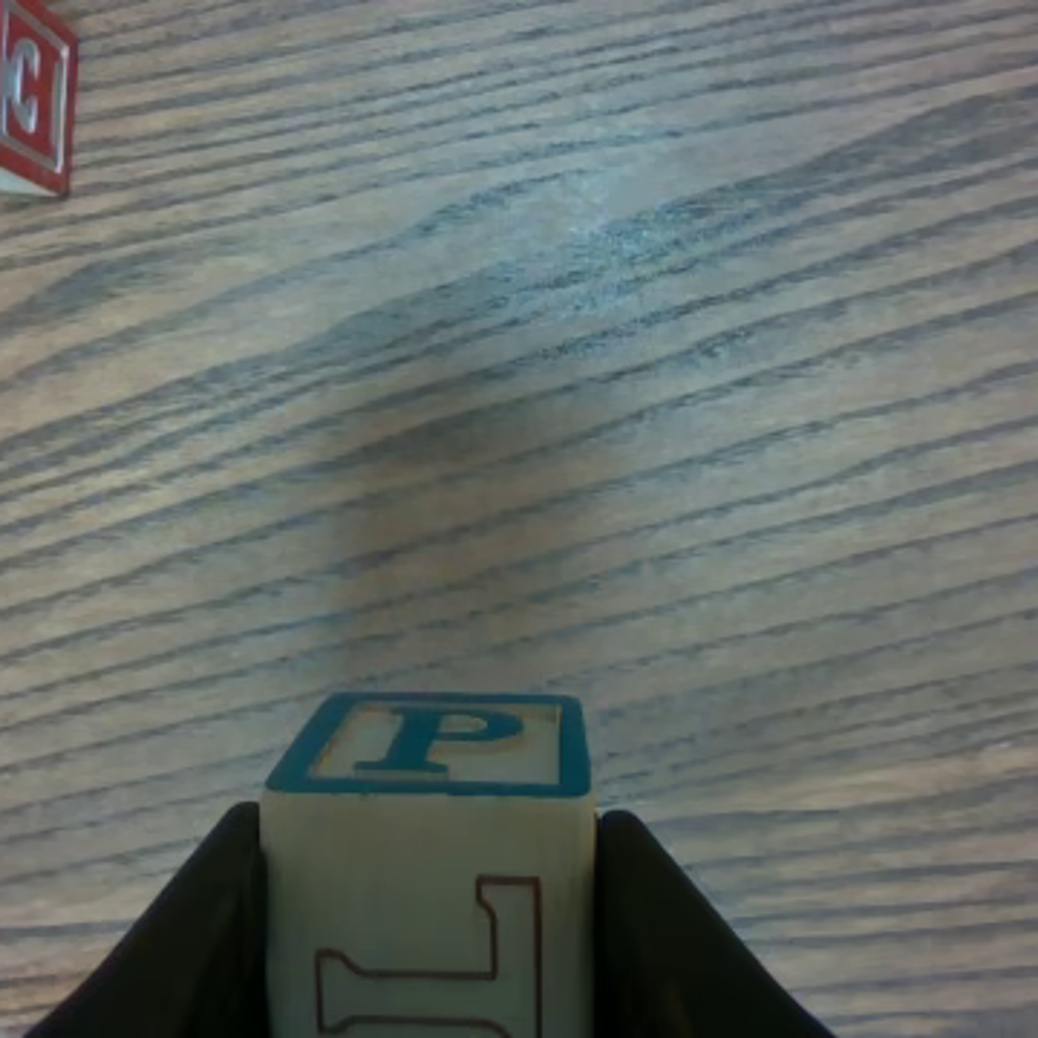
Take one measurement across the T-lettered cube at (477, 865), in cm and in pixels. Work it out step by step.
Actual span ≈ 2.8 cm
Endpoints: (266, 865), (592, 865)
Span in the image = 592 − 266 = 326 px
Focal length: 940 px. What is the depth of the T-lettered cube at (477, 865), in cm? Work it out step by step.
Depth = focal length × actual span / span in the image = 940 × 2.8 / 326 = 8.1 cm
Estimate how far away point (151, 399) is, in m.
0.177
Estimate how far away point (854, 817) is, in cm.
17.8
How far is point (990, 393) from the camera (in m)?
0.170
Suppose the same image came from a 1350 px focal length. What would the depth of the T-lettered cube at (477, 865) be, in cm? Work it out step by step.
Depth = focal length × actual span / span in the image = 1350 × 2.8 / 326 = 11.6 cm
